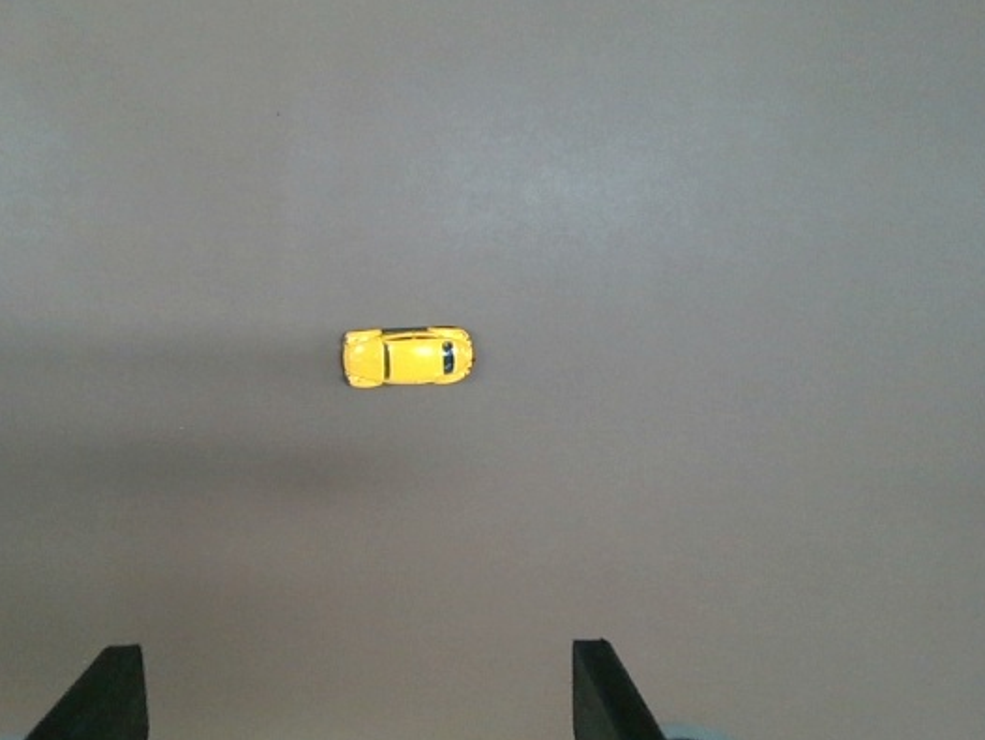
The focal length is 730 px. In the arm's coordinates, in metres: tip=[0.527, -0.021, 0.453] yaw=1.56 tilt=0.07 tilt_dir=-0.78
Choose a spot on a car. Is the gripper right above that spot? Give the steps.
Car: pixel (405, 355)
Spot straight below the gripper: (417, 374)
Offset right in the picture ~ -0.008 m
Offset up in the picture ~ 0.017 m
Picture right, in the arm's axes = (cos(yaw), sin(yaw)) = (cos(1.56), sin(1.56)) = (0.011, 1.000)
Picture up, in the arm's axes = (-sin(yaw), cos(yaw)) = (-1.000, 0.011)
Move = offset right * picture right + offset up * picture up = -0.008 * (0.011, 1.000) + 0.017 * (-1.000, 0.011) = (-0.017, -0.008) m
Goal = tip + move = (0.527, -0.021) + (-0.017, -0.008) = (0.510, -0.029) m
Distance to move = sqrt((-0.017)**2 + (-0.008)**2) = 0.019 m
Lined up (within 0.02 m)? 0.019 < 0.02, so yes
